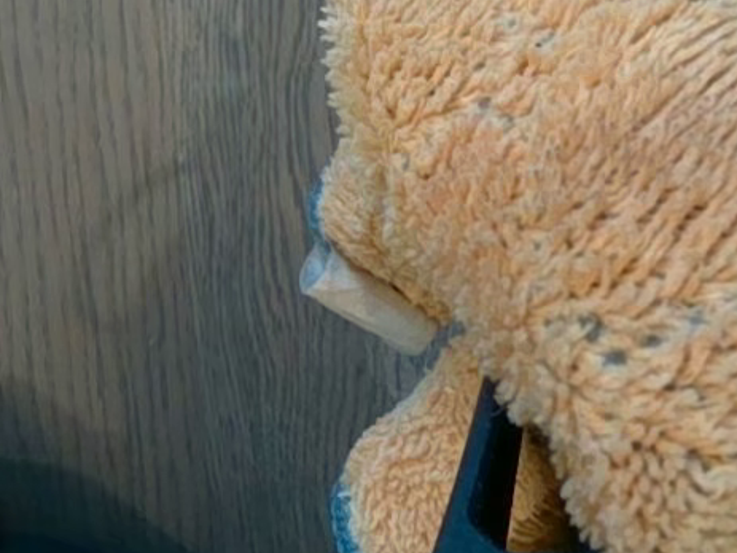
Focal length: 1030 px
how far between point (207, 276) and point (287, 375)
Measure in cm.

5.7 cm

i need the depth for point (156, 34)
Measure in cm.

42.4 cm

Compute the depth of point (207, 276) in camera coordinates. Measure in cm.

46.6 cm

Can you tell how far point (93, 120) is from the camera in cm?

44.6 cm

